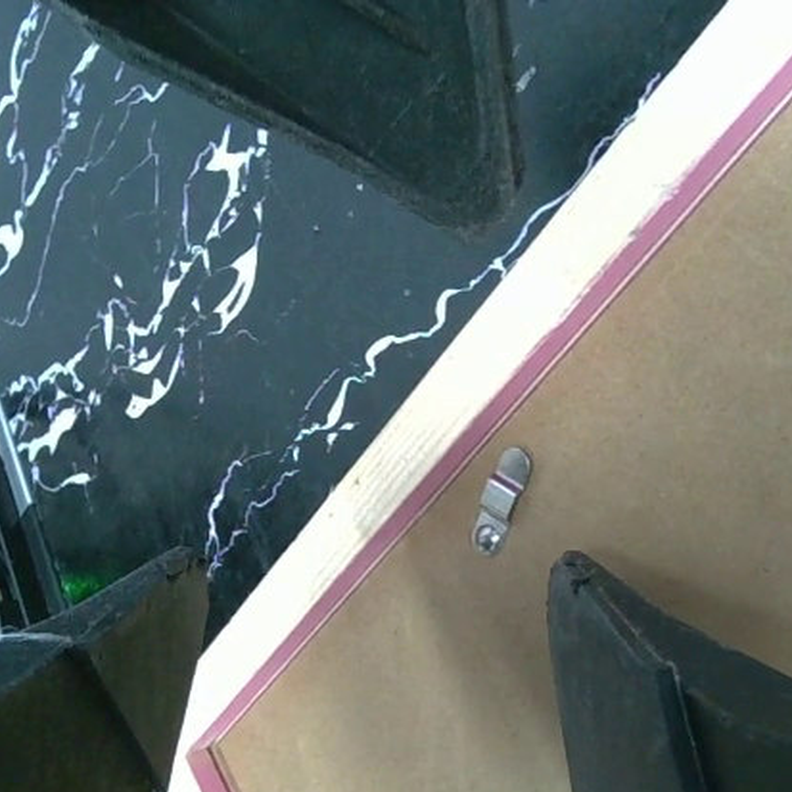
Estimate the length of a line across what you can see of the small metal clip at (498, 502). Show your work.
Actual span ≈ 2.3 cm
Opposite edges: (479, 551), (520, 449)
Span in pixels = √((520 - 479)² + (551 - 449)²) = 110 px
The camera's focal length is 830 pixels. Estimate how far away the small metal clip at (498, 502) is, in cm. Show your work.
Depth = focal length × actual span / span in pixels = 830 × 2.3 / 110 = 17.4 cm
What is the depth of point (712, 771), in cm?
7.0
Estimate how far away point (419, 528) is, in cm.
18.3
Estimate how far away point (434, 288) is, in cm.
19.4
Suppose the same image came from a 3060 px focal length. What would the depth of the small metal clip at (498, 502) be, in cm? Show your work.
Depth = focal length × actual span / span in pixels = 3060 × 2.3 / 110 = 64.0 cm
